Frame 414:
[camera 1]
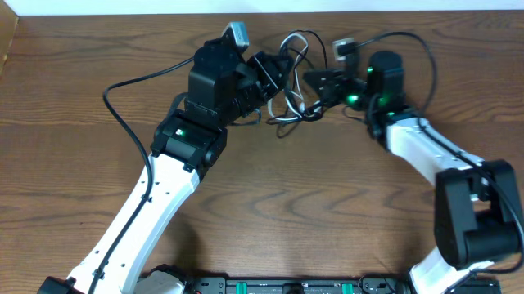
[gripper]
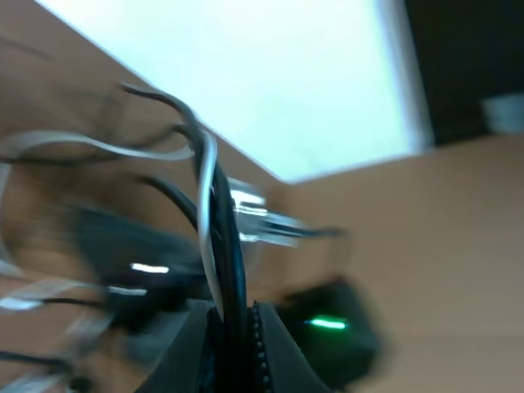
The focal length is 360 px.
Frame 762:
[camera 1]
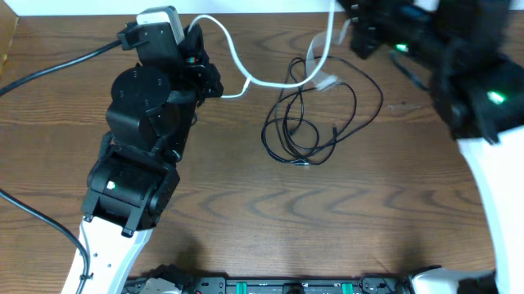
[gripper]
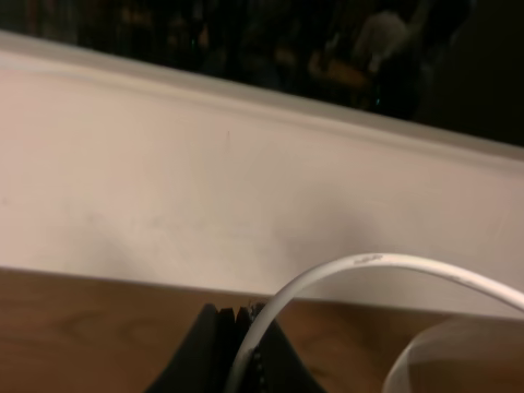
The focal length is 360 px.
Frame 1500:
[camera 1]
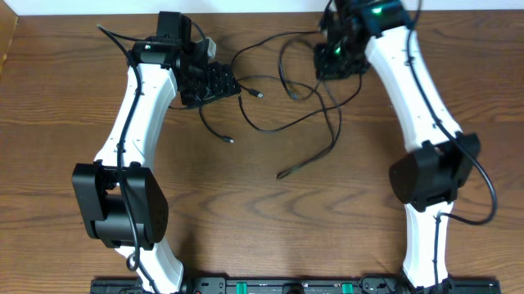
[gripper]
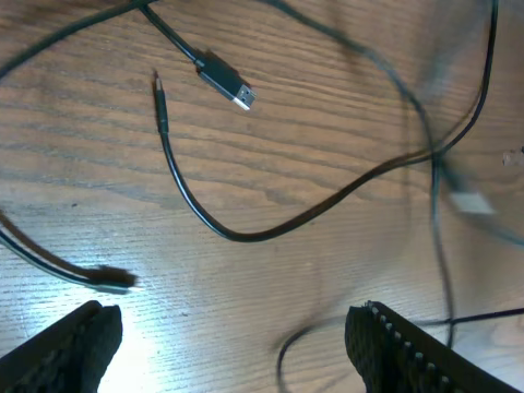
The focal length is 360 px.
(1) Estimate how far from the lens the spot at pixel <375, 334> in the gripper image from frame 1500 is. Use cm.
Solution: Roughly 8.9 centimetres.
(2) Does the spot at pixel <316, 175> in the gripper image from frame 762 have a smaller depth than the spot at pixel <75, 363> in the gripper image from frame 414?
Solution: No.
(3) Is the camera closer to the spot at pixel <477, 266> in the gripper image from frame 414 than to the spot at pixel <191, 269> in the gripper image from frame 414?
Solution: No.
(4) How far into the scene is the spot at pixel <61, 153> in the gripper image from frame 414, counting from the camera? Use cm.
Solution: Roughly 41.1 centimetres.
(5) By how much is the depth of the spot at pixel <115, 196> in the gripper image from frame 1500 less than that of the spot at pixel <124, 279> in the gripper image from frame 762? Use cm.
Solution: 41.2 centimetres.
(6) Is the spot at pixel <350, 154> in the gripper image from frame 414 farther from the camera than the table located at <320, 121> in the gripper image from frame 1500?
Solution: Yes.
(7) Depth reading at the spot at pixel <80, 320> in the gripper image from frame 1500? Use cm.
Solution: Roughly 7.8 centimetres.
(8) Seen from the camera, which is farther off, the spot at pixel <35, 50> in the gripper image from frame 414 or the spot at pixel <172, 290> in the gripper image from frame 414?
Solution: The spot at pixel <35, 50> in the gripper image from frame 414.
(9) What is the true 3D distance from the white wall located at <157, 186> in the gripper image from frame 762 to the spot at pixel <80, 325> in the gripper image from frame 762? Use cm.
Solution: Roughly 25.4 centimetres.
